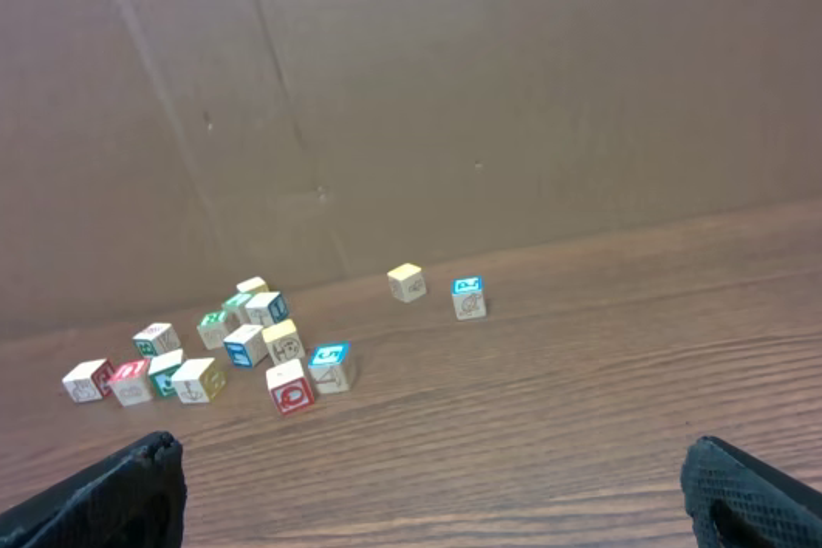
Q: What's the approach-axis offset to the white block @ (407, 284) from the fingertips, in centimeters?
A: Estimated 41.7 cm.
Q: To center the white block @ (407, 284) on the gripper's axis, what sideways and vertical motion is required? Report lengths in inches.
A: It's 1.7 in left and 6.3 in down.
